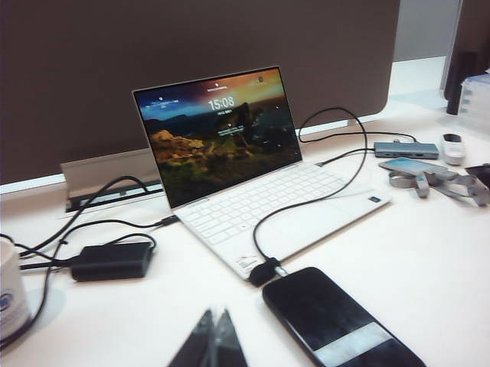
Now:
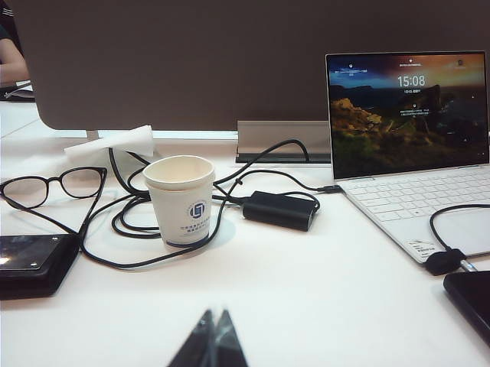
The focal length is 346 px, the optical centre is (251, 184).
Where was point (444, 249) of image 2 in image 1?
[264, 259]
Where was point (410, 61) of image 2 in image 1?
[217, 85]
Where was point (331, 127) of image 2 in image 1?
[156, 160]
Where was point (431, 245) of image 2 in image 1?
[254, 257]
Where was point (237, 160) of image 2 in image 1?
[68, 209]
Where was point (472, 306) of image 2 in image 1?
[282, 313]
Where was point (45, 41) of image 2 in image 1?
out of view
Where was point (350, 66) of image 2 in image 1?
[160, 98]
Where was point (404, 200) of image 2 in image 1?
[233, 216]
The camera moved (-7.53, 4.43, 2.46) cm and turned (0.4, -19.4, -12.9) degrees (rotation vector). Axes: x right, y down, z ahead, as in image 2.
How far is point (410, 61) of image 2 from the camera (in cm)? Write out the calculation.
Match in image 1: (217, 85)
Lens distortion: small
Corrected for the turn = (217, 85) rotated by (-0.4, 19.4, 12.9) degrees = (359, 92)
Shift in x = 359 - 410 = -51 px
Pixels from centre = 359 - 251 = 108 px
Depth = (focal length * move right - pixels from centre * move ahead) / shift = (346 * (-7.53) - 108 * 2.46) / (-51) = (-2605.38 - 265.68) / (-51) = -2871.06 / (-51) = 56.3 cm
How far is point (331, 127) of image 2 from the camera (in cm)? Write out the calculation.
Match in image 1: (156, 160)
Lens distortion: small
Corrected for the turn = (156, 160) rotated by (-0.4, 19.4, 12.9) degrees = (282, 156)
Shift in x = 282 - 331 = -49 px
Pixels from centre = 282 - 251 = 31 px
Depth = (focal length * move right - pixels from centre * move ahead) / shift = (346 * (-7.53) - 31 * 2.46) / (-49) = (-2605.38 - 76.26) / (-49) = -2681.64 / (-49) = 54.7 cm
